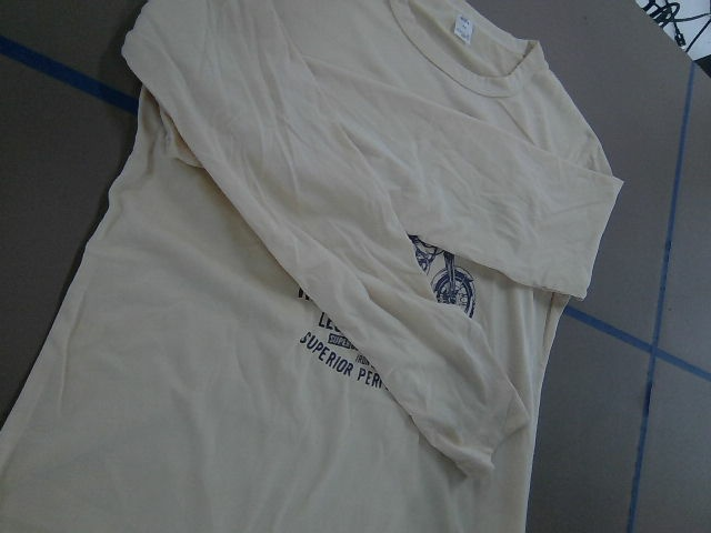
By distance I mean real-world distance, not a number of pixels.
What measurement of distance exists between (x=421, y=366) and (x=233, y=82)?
0.255m

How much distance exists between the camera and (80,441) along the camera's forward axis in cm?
29.2

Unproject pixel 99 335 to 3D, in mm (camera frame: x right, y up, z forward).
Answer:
(-149, -38, 300)

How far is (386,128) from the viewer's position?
1.362 feet

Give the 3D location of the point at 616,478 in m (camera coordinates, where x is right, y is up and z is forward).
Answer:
(0.277, -0.222, 0.548)

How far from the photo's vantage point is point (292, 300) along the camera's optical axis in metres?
0.367

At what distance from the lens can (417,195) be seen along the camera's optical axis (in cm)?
42.6

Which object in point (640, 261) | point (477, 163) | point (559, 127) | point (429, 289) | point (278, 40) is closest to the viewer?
point (278, 40)

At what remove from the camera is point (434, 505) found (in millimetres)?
417

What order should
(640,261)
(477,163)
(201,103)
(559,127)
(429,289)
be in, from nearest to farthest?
1. (201,103)
2. (429,289)
3. (477,163)
4. (559,127)
5. (640,261)

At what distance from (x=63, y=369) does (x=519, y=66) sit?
46.2 cm

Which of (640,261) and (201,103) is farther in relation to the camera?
(640,261)

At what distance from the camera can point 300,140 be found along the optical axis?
0.374m

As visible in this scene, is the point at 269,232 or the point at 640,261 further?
the point at 640,261

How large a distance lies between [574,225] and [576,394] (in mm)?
171

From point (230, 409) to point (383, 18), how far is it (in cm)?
32.5

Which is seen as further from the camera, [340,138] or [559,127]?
[559,127]

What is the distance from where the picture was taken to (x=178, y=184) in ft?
1.075

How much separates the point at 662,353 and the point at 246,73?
0.557 metres

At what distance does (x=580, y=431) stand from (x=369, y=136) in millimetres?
364

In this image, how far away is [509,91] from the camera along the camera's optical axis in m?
0.493

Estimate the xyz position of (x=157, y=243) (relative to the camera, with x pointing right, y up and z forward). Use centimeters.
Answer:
(-12.3, 1.6, 31.9)

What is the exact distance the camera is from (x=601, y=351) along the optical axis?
0.547 metres
